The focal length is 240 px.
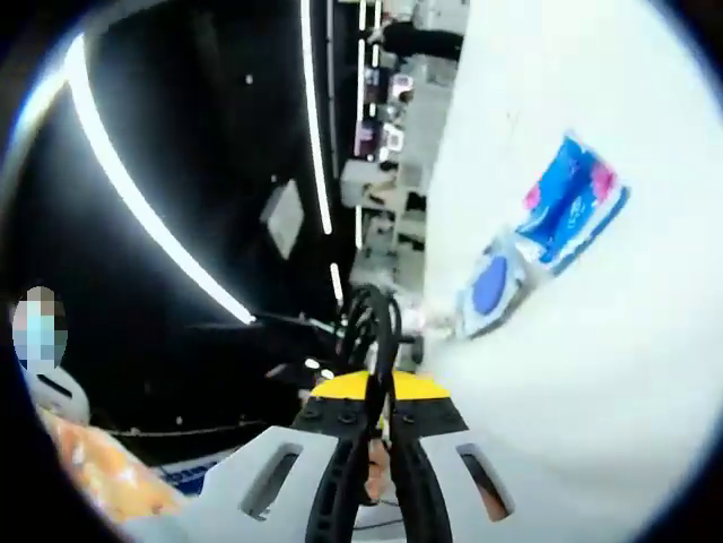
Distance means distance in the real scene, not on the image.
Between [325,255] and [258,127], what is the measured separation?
318.0cm

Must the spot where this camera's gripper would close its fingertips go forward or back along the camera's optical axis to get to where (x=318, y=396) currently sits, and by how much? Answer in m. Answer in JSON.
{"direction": "back", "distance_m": 0.044}

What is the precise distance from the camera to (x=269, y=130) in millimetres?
2703

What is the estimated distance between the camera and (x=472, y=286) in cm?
40.6

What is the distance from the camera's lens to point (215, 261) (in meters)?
2.40

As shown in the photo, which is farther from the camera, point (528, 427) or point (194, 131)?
point (194, 131)

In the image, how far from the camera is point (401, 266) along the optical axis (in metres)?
4.81

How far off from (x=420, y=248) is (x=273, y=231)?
9.459 ft

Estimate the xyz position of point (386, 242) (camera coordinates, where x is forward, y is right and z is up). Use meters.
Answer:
(4.938, 0.253, 0.462)

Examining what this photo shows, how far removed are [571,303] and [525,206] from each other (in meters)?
0.14

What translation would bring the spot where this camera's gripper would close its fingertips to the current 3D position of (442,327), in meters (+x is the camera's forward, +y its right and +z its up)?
(0.321, 0.122, -0.068)

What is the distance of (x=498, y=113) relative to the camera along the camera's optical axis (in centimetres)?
34.1

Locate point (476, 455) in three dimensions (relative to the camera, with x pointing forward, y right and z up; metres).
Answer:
(0.047, 0.029, -0.054)

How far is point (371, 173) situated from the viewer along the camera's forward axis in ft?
13.47

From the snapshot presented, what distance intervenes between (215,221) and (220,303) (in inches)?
38.73

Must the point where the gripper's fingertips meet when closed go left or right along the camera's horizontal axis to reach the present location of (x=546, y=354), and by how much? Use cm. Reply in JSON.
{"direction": "right", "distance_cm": 16.2}

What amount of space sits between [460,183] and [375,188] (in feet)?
9.75

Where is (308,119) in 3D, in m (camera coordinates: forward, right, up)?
(3.491, -1.138, 2.522)

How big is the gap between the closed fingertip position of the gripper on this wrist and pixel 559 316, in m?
0.18

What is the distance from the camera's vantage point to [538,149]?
0.753 feet

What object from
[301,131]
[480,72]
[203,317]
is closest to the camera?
[480,72]

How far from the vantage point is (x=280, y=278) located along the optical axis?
3.92 metres

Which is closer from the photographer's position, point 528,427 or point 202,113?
point 528,427

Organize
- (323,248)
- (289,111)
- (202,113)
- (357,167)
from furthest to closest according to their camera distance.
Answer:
(323,248) > (357,167) > (289,111) > (202,113)

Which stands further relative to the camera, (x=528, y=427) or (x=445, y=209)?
(x=445, y=209)

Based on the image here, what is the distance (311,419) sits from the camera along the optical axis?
67mm

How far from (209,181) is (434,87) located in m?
2.38
